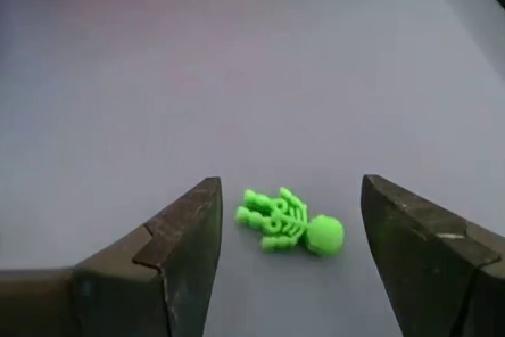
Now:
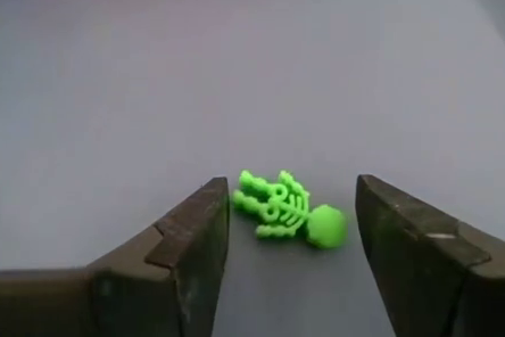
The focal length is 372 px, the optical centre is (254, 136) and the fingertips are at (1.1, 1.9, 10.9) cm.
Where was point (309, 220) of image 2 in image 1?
[309, 229]
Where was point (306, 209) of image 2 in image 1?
[305, 220]
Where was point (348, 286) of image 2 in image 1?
[347, 290]
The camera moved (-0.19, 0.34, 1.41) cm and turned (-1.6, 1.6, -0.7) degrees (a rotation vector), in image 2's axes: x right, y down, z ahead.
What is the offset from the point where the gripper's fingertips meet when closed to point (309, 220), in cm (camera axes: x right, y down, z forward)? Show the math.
Match in image 1: (309, 229)
Lens distortion: small
Without the rotation = (309, 229) rotated by (1.6, -1.6, 0.7) degrees = (297, 218)
Disparity in x = 297 − 309 = -12 px
Pixels from centre = 297 − 254 = 43 px
Depth = (focal length × move right − pixels from centre × move ahead) / disparity = (372 × (-0.19) − 43 × 1.41) / (-12) = (-70.68 − 60.63) / (-12) = -131.31 / (-12) = 10.9 cm
Right of the camera = (x − centre x) × depth / focal length = (309 − 254) × 10.9 / 372 = 1.6 cm
Down from the camera = (y − centre y) × depth / focal length = (220 − 136) × 10.9 / 372 = 2.5 cm
From the fingertips = (right, down, depth) − fingertips = (1.6, 2.5, 10.9) − (1.1, 1.9, 10.9) = (0.5, 0.6, 0.0) cm
Would closing now pinch that exact spot? yes
